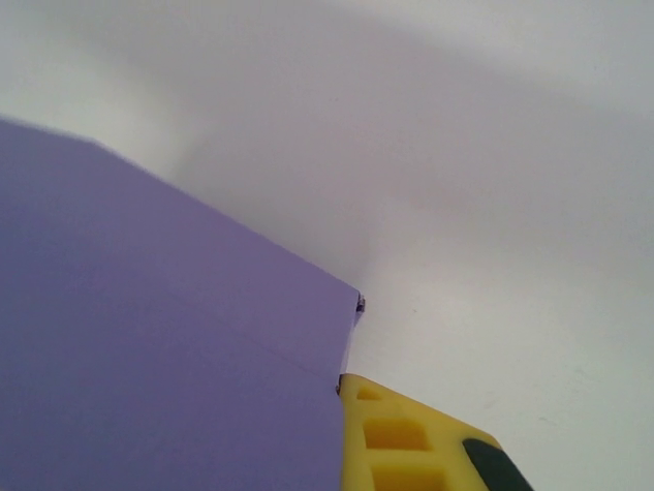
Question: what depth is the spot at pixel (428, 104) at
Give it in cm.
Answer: 24.7 centimetres

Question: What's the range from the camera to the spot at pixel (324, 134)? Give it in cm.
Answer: 25.2 centimetres

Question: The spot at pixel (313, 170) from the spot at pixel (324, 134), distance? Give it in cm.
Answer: 2.4 centimetres

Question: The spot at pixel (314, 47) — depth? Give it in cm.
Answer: 26.0 centimetres

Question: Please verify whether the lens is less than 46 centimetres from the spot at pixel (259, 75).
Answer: yep

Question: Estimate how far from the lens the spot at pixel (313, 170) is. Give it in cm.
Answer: 24.9 centimetres

